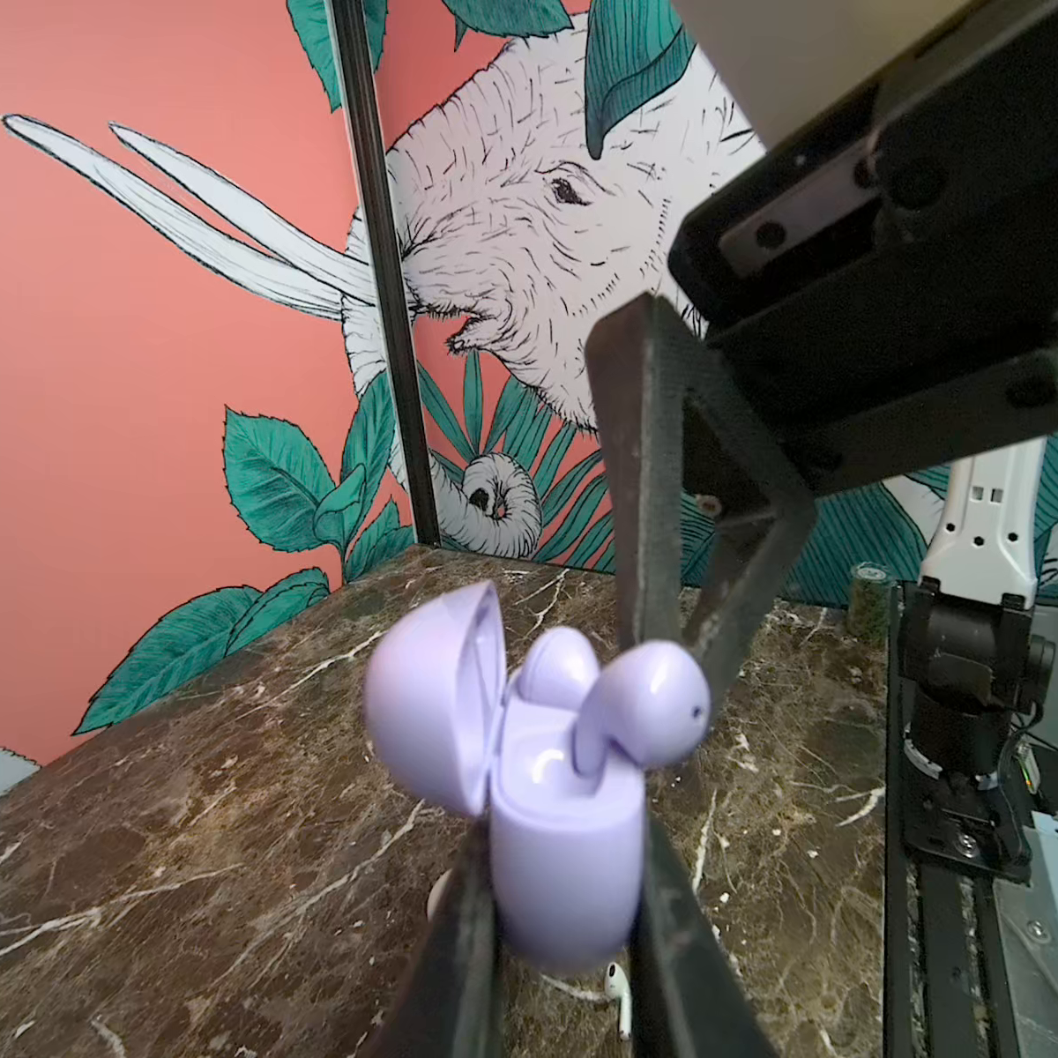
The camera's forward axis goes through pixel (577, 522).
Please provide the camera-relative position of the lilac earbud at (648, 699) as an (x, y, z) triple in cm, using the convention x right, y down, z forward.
[1.1, 2.3, 7.8]
